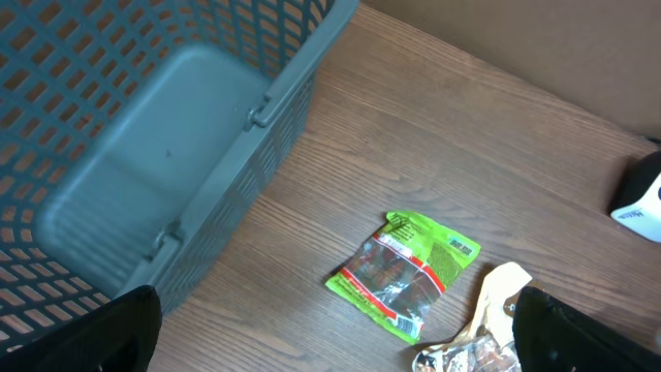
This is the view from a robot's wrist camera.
In which lateral direction, left or right, does the packet seen at 409,261 sit relative to the gripper?

Right

Would the hand remain short of the packet seen at 409,261 following a 6.1 inches forward move along its axis? Reply YES or NO.

YES

